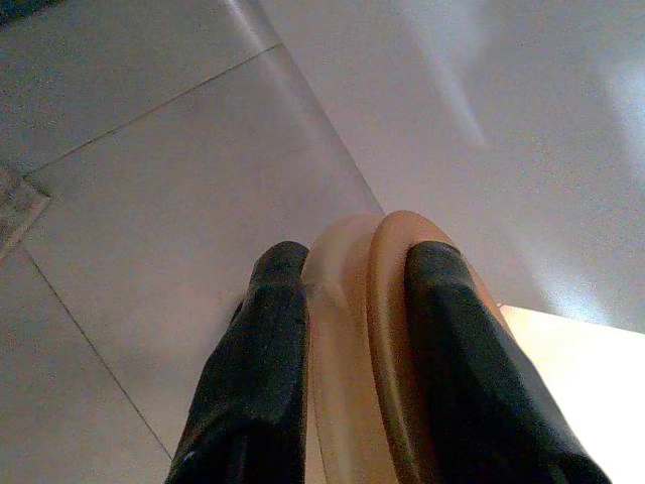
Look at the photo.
Tell me the distance from the viewpoint to the spot at pixel (134,274).
Answer:
65.4cm.
Tell me the distance from the viewpoint to the jar at (367,333).
Answer:
7.6cm.
Tell me the distance from the viewpoint to the spot at pixel (61,255).
Answer:
63.6cm.
Tell me the distance from the viewpoint to the spot at pixel (289,281).
Answer:
8.0cm.
